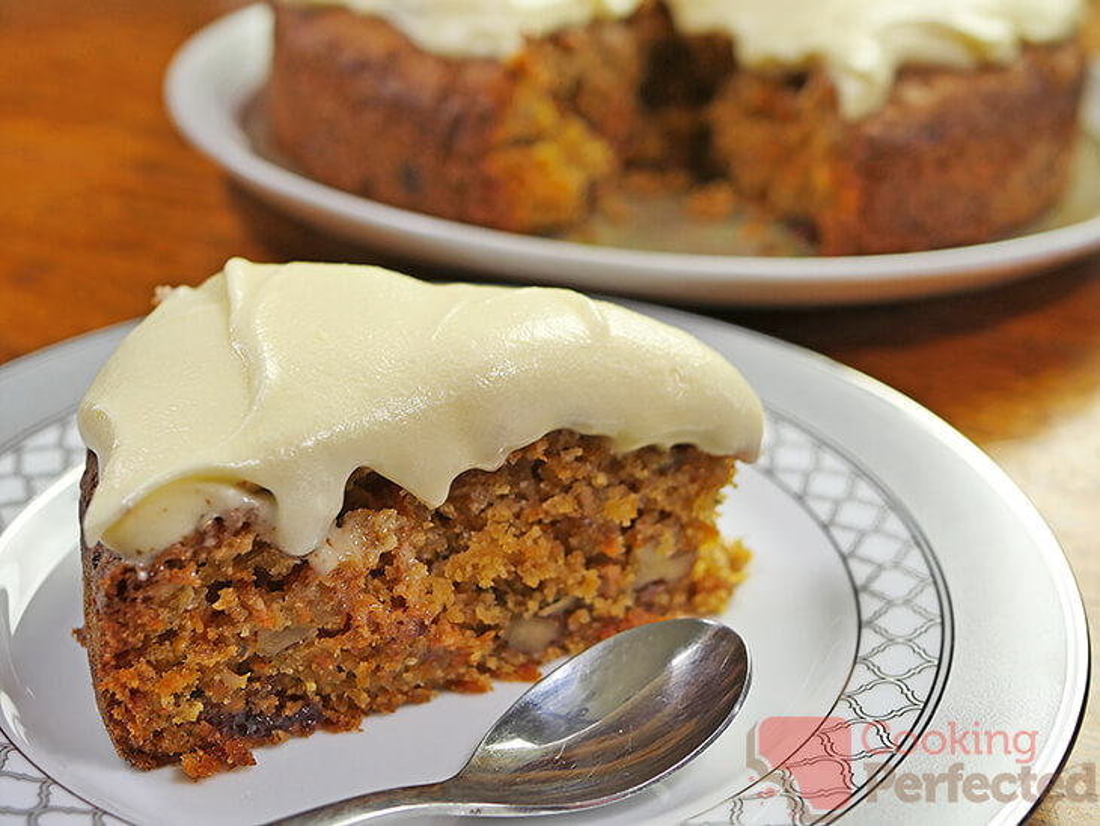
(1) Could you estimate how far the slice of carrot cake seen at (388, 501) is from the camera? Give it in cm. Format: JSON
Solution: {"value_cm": 29.5}
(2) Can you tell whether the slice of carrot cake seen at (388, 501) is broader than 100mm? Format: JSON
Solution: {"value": false}
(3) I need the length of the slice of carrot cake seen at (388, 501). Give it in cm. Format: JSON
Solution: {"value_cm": 10.5}
